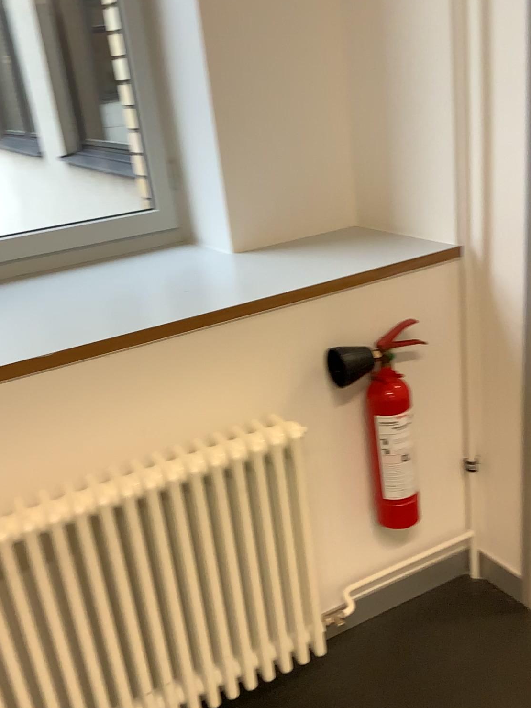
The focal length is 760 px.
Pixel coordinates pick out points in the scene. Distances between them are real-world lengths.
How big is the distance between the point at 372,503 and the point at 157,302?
74cm

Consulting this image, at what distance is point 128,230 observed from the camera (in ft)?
7.39

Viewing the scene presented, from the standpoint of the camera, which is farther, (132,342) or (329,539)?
(329,539)

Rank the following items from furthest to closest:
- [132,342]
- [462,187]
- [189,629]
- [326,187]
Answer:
1. [326,187]
2. [462,187]
3. [189,629]
4. [132,342]

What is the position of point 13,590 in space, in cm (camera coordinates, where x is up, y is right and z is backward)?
(-46, -49, -147)

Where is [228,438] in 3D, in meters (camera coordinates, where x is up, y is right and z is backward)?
(-0.18, -0.08, -1.60)

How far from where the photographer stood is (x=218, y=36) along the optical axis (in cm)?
193

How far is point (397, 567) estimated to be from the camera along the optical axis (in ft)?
6.79

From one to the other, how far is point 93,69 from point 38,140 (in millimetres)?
620

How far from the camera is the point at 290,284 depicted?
1714 millimetres

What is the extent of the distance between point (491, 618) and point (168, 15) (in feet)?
6.06

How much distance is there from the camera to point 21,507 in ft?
4.93

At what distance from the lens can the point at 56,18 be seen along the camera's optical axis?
4.50 meters

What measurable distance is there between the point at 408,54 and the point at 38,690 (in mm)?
1683

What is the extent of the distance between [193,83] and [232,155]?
0.81ft

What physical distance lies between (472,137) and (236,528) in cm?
105

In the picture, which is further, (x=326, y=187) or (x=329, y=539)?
(x=326, y=187)

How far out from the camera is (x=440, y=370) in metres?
1.95

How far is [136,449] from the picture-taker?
162 centimetres

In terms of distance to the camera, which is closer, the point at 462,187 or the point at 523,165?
the point at 523,165

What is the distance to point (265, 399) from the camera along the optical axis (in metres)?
1.73

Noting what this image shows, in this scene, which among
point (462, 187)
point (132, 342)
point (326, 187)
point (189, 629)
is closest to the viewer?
point (132, 342)

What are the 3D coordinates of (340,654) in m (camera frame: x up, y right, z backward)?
(-0.77, 0.19, -1.93)
